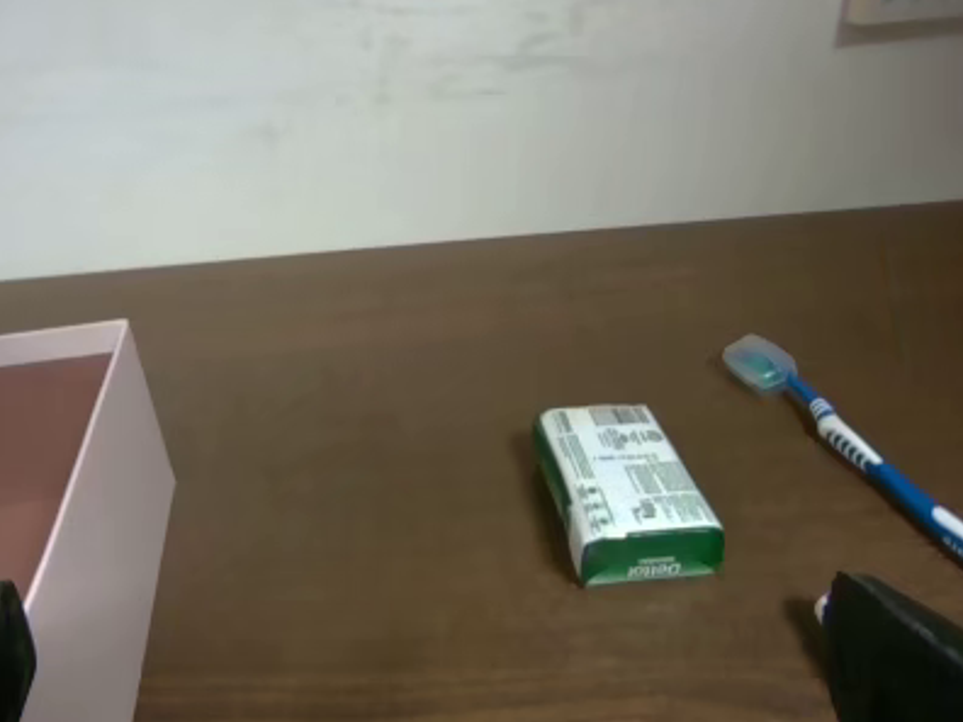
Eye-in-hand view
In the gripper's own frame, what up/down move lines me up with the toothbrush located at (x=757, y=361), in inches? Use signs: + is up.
-5

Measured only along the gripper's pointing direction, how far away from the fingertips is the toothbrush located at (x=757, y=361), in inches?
12

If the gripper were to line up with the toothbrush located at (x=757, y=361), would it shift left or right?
right

